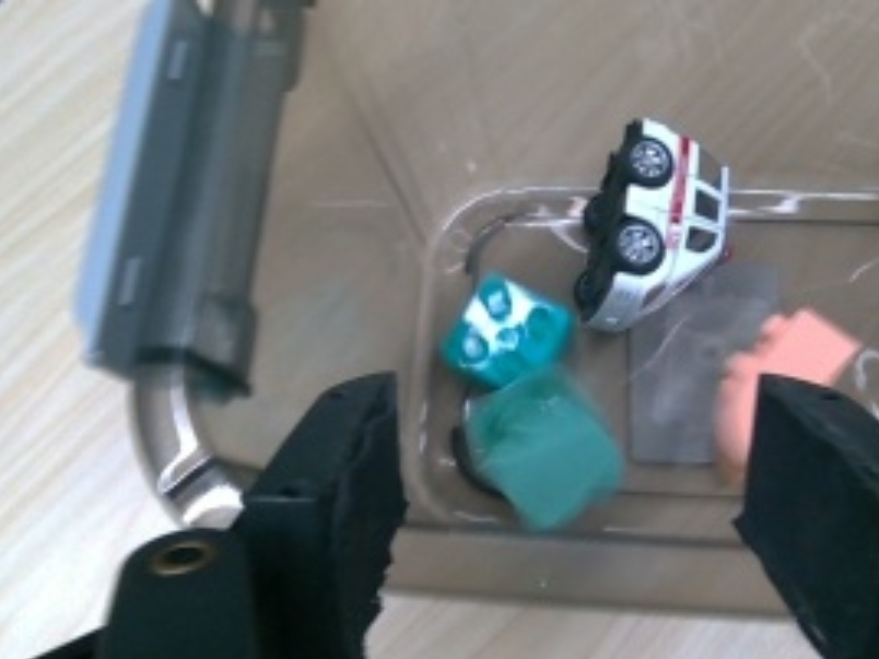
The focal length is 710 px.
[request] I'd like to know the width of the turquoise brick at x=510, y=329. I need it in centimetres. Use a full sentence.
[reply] To grasp the turquoise brick at x=510, y=329, the gripper must open about 3.4 cm.
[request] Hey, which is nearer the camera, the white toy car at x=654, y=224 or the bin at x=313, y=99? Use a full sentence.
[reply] When the white toy car at x=654, y=224 and the bin at x=313, y=99 are compared by distance to the camera, the closer is the bin.
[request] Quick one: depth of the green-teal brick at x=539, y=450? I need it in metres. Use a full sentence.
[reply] The range from the camera to the green-teal brick at x=539, y=450 is 0.214 m.
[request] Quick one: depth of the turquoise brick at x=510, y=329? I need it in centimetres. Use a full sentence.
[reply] In this image, the depth of the turquoise brick at x=510, y=329 is roughly 23.0 cm.
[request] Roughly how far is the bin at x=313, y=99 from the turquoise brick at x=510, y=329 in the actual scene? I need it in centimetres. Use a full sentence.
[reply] The distance separating the bin at x=313, y=99 and the turquoise brick at x=510, y=329 is roughly 9.3 cm.
